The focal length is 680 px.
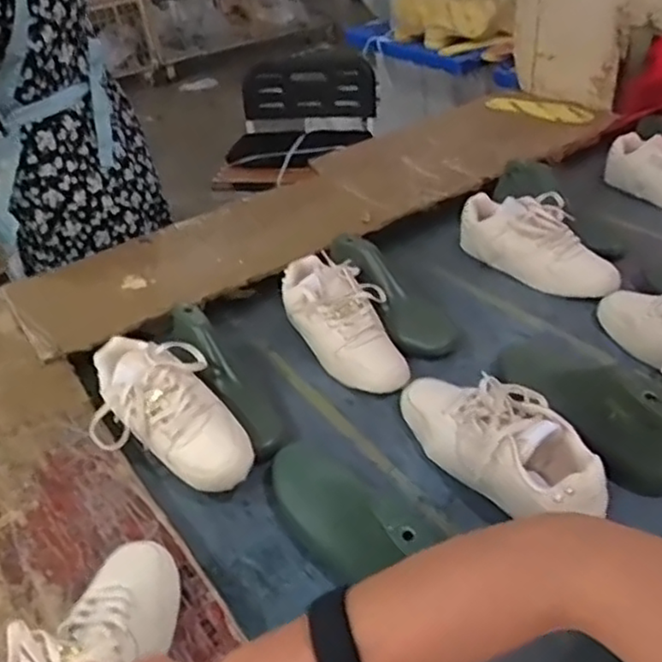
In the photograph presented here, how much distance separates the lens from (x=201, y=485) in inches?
30.40

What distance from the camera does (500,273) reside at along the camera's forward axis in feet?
3.760

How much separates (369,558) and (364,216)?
0.767 meters

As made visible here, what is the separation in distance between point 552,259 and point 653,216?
1.204 ft

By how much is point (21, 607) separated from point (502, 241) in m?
0.855

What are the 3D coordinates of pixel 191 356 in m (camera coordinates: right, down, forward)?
(-0.176, 0.032, 0.856)

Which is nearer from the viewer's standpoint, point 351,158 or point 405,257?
point 405,257

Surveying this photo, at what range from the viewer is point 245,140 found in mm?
2162

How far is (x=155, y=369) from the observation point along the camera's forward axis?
818 mm

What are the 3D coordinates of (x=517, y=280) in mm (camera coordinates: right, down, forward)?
(308, -84, 1123)

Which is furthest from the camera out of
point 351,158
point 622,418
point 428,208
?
point 351,158

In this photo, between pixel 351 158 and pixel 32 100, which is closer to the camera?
pixel 32 100

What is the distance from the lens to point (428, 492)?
0.783 meters

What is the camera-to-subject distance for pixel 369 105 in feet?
7.529

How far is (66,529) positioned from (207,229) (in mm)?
620

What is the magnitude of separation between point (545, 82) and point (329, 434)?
140.0 cm

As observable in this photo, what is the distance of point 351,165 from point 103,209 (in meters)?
0.552

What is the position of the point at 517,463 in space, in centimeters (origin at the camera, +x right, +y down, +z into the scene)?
(19.0, 13.5, 69.2)

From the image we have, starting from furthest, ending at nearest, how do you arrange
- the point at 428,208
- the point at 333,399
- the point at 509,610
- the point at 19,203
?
the point at 428,208
the point at 19,203
the point at 333,399
the point at 509,610

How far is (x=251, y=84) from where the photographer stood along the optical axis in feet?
7.108

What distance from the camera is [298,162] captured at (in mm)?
1985

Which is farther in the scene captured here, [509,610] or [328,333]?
[328,333]

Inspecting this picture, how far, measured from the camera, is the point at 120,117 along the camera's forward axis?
53.72 inches
